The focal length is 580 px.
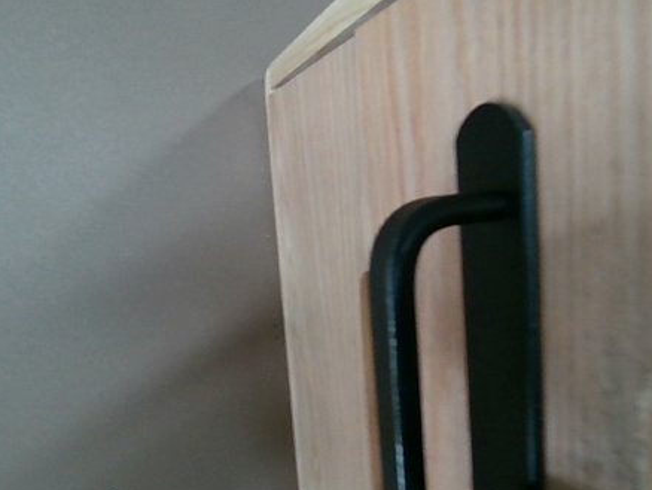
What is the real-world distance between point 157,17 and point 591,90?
0.928 ft

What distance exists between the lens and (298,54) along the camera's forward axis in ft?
0.944

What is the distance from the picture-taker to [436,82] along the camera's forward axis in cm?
16.9

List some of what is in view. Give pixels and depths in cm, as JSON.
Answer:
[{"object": "handle bar", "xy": [399, 419], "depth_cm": 13.0}, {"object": "top drawer", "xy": [612, 224], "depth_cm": 11.2}]

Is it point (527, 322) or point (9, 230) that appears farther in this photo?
point (9, 230)

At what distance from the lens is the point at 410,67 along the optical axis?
182 mm

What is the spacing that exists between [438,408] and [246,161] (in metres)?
0.225

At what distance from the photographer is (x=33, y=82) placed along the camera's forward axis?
317 millimetres

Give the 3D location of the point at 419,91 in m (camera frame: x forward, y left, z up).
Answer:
(0.179, -0.028, 0.046)

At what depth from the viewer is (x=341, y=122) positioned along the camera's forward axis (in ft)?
0.800

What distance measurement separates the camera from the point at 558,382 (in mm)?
129

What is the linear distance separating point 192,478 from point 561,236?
309mm

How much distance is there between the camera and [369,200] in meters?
0.223

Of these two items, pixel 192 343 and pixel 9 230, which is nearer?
pixel 9 230

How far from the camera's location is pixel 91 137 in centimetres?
32.9

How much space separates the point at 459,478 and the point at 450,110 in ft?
0.354

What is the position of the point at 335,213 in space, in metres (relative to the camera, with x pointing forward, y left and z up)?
(0.263, -0.005, 0.014)

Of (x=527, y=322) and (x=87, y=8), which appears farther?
(x=87, y=8)
